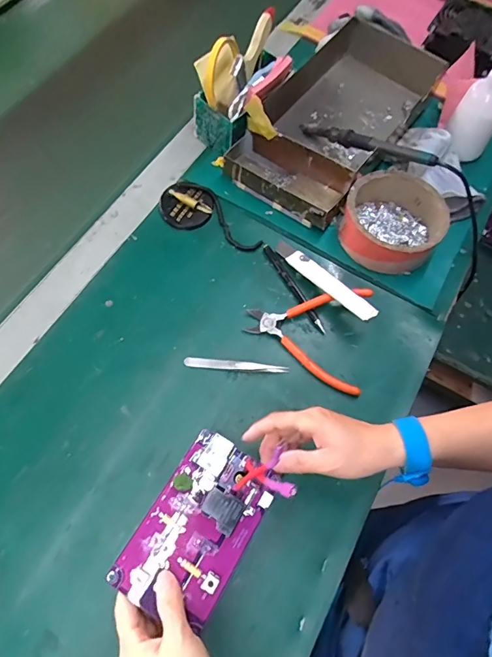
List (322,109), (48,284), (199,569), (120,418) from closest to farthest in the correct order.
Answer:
(199,569)
(120,418)
(48,284)
(322,109)

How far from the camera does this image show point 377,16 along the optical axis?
2.030ft

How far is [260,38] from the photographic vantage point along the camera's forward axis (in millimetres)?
575

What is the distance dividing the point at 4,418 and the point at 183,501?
0.708 ft

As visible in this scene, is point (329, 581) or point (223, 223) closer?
point (329, 581)

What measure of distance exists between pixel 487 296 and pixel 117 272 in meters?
1.065

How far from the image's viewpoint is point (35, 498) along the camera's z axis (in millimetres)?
411

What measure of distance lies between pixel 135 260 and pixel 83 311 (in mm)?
88

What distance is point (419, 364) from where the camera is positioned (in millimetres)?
489

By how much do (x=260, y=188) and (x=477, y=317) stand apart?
0.873 metres

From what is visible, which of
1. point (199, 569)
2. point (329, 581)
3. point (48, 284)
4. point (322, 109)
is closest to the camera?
point (199, 569)

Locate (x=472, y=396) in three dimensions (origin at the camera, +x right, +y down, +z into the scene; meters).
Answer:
(0.625, 0.187, 1.183)

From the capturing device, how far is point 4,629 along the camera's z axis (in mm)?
366

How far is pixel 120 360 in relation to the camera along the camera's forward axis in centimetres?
47.5

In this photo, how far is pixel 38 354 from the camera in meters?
0.467

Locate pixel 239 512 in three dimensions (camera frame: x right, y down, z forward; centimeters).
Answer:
(-0.5, 14.9, 34.6)

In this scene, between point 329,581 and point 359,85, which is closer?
point 329,581

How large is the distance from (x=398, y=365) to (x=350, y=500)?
0.521 feet

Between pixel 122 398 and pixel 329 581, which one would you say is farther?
pixel 122 398

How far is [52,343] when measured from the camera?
1.551 feet

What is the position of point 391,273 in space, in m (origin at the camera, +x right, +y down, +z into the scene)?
(0.180, -0.068, 0.531)

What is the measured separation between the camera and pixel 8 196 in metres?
0.602

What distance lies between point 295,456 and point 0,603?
0.290 m
